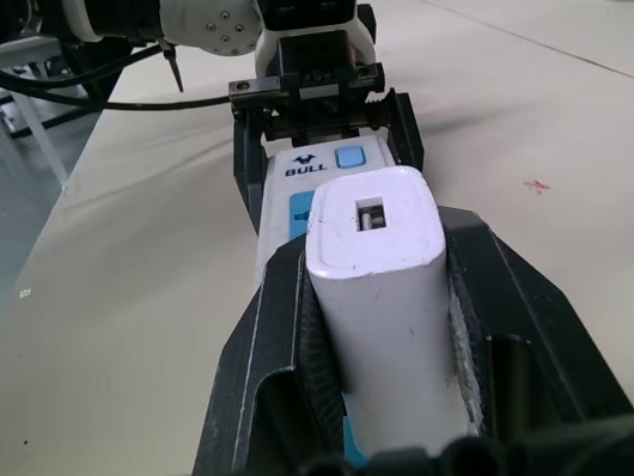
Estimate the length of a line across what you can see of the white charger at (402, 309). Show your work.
Actual size: about 2.0 cm
Endpoints: (325, 320), (448, 304)
Size in pixels = sqrt((448 - 325)^2 + (320 - 304)^2) = 124 px
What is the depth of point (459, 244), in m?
0.077
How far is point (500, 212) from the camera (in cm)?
20.4
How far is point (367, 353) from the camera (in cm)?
7.6
